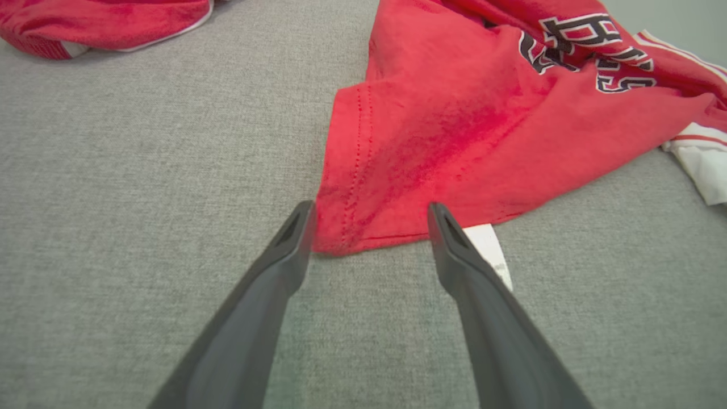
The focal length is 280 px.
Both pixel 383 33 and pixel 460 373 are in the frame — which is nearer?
pixel 460 373

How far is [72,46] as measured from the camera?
16.6cm

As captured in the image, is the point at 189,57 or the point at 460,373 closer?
the point at 460,373

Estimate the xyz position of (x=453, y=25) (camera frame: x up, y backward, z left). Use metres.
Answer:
(0.107, -0.172, -0.057)

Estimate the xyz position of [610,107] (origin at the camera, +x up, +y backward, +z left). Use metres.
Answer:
(0.056, -0.169, -0.156)

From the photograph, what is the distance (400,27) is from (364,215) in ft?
0.38

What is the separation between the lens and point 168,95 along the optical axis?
0.16m

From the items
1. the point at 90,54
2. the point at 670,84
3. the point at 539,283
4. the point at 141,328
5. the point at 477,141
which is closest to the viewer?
the point at 141,328

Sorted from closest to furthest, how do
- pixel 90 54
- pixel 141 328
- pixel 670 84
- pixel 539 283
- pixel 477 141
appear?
pixel 141 328 → pixel 539 283 → pixel 477 141 → pixel 90 54 → pixel 670 84

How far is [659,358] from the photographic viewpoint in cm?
11.8

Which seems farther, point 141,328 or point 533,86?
point 533,86

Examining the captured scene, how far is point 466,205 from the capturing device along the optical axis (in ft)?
0.43

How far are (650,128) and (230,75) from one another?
0.26 metres

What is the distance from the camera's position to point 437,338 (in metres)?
0.11

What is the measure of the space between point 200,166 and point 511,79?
0.18m

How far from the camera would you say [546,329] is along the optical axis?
0.387 feet

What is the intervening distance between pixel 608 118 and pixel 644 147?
26 millimetres

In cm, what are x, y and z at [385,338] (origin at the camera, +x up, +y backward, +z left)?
(-5.6, -10.7, -0.9)

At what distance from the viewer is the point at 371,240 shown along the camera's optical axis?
0.12 metres

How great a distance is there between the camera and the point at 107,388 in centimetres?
8.7

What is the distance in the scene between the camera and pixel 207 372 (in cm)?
5.4

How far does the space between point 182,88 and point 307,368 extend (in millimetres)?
165

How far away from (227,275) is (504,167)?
0.14 metres
